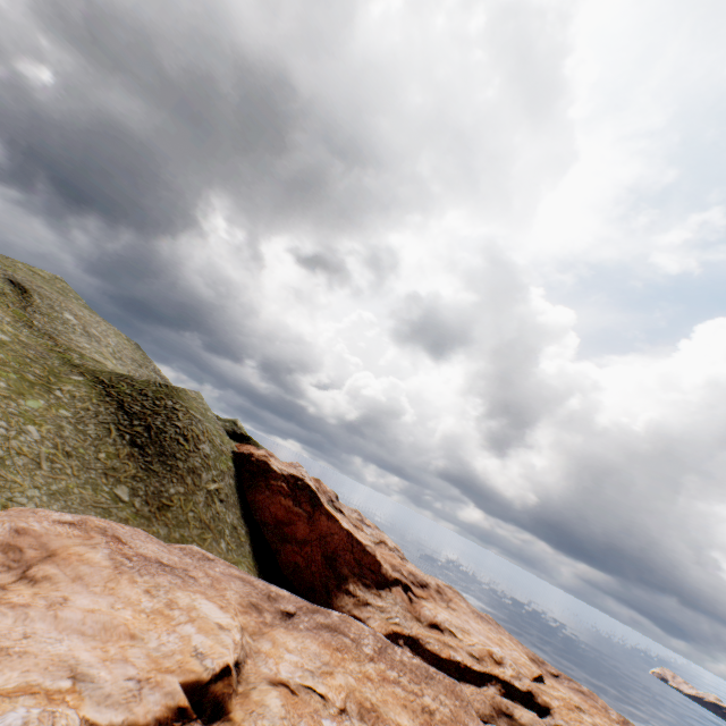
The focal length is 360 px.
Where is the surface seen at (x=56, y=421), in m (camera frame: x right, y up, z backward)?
(-24.43, -4.65, -28.91)

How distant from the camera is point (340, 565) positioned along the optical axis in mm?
41594

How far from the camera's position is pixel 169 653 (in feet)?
53.7

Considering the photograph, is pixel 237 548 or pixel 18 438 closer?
pixel 18 438

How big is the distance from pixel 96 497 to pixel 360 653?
21601 mm

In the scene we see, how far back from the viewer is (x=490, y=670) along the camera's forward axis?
117 feet

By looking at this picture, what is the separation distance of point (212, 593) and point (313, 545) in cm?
1862

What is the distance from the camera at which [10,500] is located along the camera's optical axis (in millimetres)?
20547

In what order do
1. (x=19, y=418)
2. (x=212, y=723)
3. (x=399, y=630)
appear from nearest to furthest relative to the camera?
1. (x=212, y=723)
2. (x=19, y=418)
3. (x=399, y=630)

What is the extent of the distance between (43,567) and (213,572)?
34.0 feet

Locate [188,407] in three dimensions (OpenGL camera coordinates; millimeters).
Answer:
(-20282, -5219, -42281)

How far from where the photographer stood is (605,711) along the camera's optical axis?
4931cm

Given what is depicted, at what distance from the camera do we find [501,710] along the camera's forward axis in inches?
1078

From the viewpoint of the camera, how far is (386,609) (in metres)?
40.1

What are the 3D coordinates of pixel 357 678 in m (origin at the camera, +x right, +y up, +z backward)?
(-0.32, -20.02, -23.00)

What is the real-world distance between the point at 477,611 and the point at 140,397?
5532 centimetres

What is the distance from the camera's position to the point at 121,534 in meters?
22.5

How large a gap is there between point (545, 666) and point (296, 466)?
47362mm

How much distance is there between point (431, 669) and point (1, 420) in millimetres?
35246

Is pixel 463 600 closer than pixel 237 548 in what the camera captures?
No

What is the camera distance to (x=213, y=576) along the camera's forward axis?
24.6m

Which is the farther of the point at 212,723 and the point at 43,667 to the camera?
the point at 212,723

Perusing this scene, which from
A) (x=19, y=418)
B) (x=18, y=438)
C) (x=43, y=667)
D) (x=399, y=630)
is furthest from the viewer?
(x=399, y=630)
